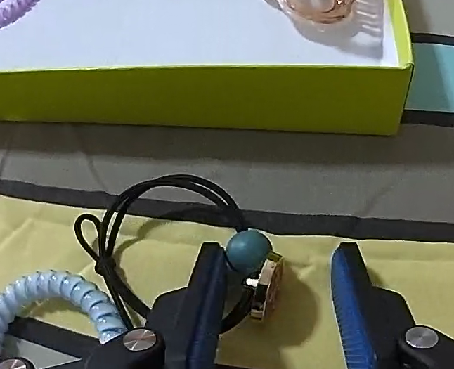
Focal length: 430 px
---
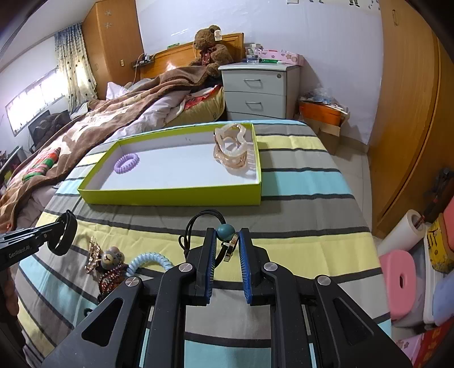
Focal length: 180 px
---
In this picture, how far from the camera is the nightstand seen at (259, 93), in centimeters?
85.3

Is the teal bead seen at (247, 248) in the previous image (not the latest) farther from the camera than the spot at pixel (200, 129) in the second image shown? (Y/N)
N.

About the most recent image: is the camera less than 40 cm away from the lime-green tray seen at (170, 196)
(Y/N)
Y.

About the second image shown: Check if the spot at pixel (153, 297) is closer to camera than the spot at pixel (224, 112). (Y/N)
Y.

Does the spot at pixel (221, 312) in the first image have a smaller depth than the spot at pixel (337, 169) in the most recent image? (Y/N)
Y.

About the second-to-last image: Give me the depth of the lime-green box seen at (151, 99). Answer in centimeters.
15.2

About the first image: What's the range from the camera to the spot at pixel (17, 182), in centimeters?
16.2

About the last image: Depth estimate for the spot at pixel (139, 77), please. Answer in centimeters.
169.8

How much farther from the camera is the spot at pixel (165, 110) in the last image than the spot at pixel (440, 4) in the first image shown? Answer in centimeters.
55.4

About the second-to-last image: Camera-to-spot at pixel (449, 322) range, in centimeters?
11.0

